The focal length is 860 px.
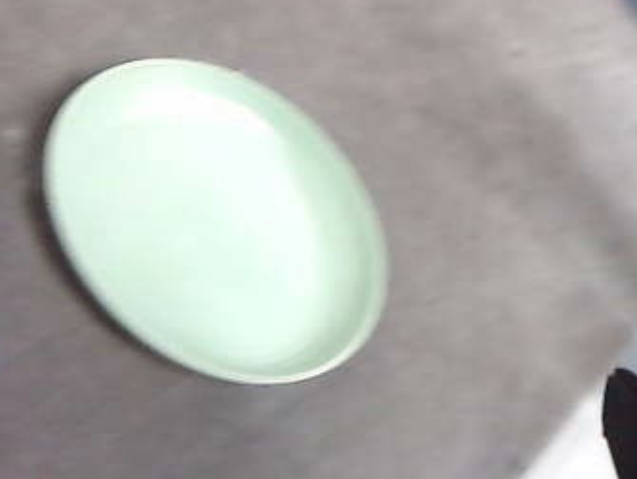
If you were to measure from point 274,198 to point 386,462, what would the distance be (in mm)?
163

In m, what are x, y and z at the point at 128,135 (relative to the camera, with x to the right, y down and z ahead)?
(-0.106, -0.058, 0.474)

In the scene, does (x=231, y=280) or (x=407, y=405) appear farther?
(x=407, y=405)

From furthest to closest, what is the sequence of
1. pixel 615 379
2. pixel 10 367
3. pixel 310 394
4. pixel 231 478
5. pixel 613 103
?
1. pixel 613 103
2. pixel 310 394
3. pixel 231 478
4. pixel 10 367
5. pixel 615 379

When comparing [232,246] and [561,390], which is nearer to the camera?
[232,246]

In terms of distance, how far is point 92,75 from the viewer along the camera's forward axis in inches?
19.36

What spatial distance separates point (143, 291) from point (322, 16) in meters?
0.313

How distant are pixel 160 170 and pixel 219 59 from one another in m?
0.118

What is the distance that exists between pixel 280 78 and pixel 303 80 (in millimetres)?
21

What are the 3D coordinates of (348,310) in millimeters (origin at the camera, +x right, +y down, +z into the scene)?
(17, 40, 492)

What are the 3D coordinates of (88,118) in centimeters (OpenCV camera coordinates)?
(-12.2, -6.4, 45.1)

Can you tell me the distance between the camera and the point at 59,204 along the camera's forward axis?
41.0cm

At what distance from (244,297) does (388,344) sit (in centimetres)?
10.3

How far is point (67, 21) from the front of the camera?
501 mm

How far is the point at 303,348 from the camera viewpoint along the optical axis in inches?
18.12

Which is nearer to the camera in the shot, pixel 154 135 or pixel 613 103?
pixel 154 135

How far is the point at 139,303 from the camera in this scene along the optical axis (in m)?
0.420

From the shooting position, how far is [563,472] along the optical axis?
1.786 ft

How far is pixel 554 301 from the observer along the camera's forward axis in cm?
63.4

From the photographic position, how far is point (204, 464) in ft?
1.334

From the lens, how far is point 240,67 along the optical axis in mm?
571

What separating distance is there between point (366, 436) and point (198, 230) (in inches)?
5.63

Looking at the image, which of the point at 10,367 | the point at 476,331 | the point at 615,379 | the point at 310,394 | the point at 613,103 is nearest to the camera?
the point at 615,379
